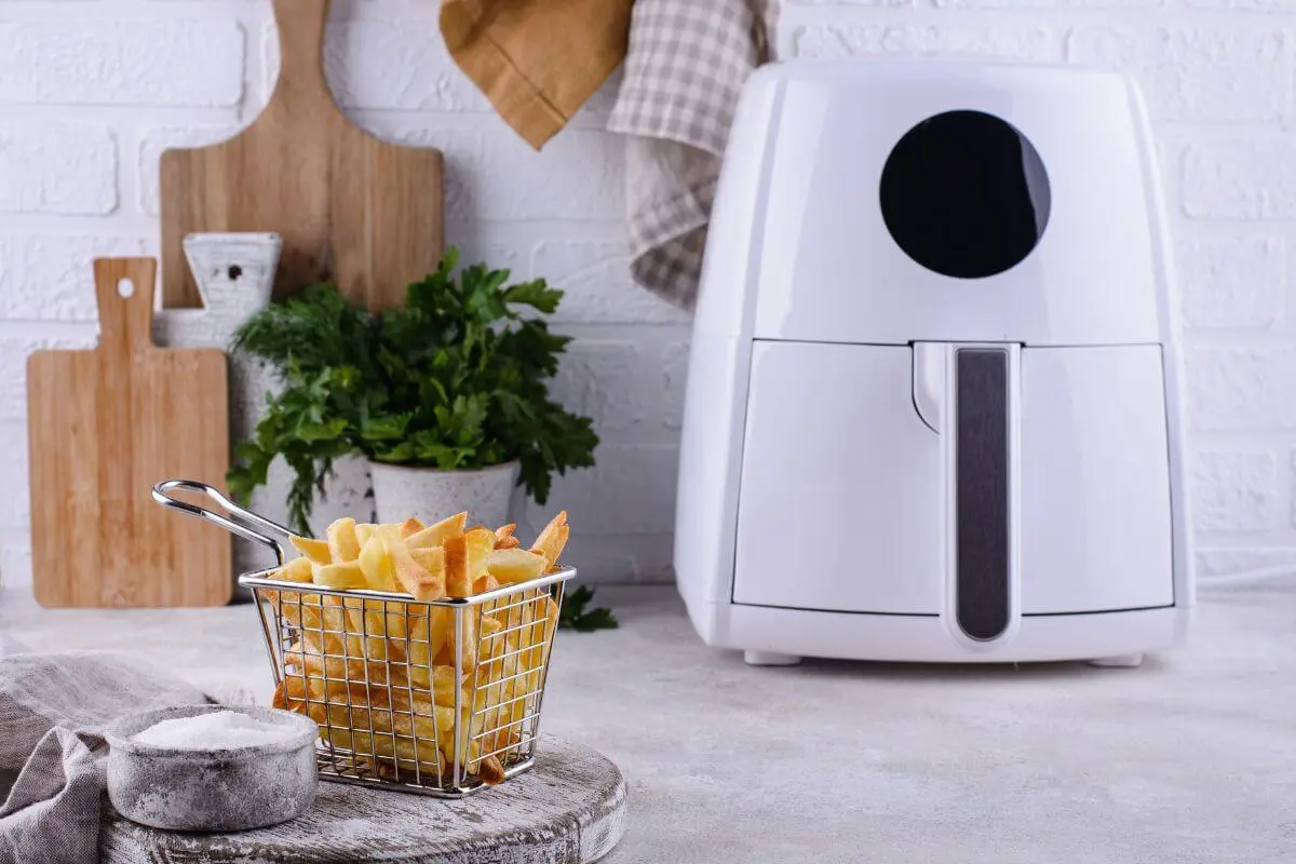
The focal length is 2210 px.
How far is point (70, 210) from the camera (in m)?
1.38
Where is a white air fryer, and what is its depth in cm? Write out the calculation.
Location: (934, 372)
Opposite edges: (934, 657), (940, 66)
Size in the image = sqrt((940 - 934)^2 + (657 - 66)^2) = 591 px
Real size: about 30.6 cm
Depth = focal length * real size / size in the image = 2210 * 30.6 / 591 = 114.4 cm
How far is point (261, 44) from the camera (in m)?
1.37
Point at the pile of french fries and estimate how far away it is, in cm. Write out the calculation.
Location: (419, 642)
Opposite edges: (284, 657), (556, 625)
Size in the image = sqrt((556 - 284)^2 + (657 - 625)^2) = 274 px
Real size: about 10.5 cm
Depth = focal length * real size / size in the image = 2210 * 10.5 / 274 = 84.7 cm
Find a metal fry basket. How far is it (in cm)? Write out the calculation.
Location: (402, 667)
Opposite edges: (153, 496), (538, 733)
Size in the image = sqrt((538 - 153)^2 + (733 - 496)^2) = 452 px
Real size: about 17.4 cm
Depth = focal length * real size / size in the image = 2210 * 17.4 / 452 = 85.1 cm
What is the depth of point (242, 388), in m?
1.34
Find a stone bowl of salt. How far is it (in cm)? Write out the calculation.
Location: (213, 767)
Opposite edges: (109, 770), (313, 765)
Size in the image = sqrt((313 - 109)^2 + (770 - 765)^2) = 204 px
Real size: about 7.4 cm
Depth = focal length * real size / size in the image = 2210 * 7.4 / 204 = 80.2 cm
